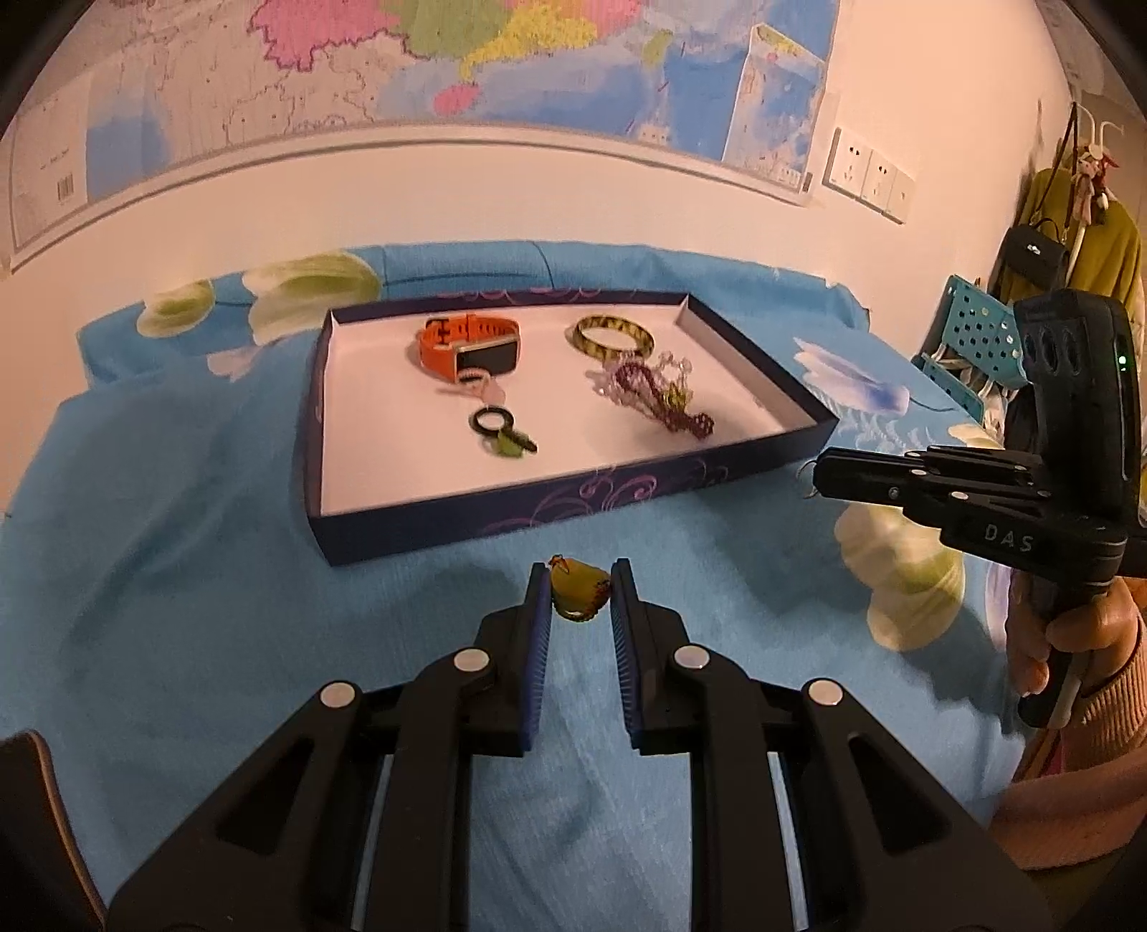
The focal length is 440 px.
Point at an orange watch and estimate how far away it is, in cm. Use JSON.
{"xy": [487, 350], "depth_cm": 25.1}
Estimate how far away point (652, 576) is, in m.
0.183
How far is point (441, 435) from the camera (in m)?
0.222
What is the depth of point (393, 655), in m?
0.137
